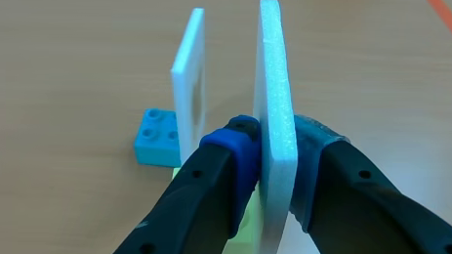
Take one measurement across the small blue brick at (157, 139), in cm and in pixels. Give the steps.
True size ≈ 3.7 cm
Opposite edges: (157, 108), (157, 164)
Size in pixels = 164 - 108 = 56 px
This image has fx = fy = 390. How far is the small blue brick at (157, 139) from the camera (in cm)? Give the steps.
Depth = focal length · true size / size in pixels = 390 · 3.7 / 56 = 25.8 cm
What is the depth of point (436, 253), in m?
0.063
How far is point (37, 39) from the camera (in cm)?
32.2
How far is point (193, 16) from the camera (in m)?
0.218
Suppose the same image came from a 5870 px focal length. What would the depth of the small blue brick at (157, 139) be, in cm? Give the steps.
Depth = focal length · true size / size in pixels = 5870 · 3.7 / 56 = 387.8 cm
